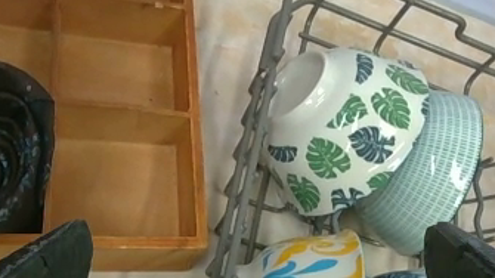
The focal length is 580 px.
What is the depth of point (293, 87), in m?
0.344
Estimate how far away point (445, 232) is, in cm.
13.4
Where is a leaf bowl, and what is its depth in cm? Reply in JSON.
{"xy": [346, 107], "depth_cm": 32.2}
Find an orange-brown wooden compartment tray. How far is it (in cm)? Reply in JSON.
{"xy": [104, 36], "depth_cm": 41.1}
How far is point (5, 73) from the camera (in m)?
0.298
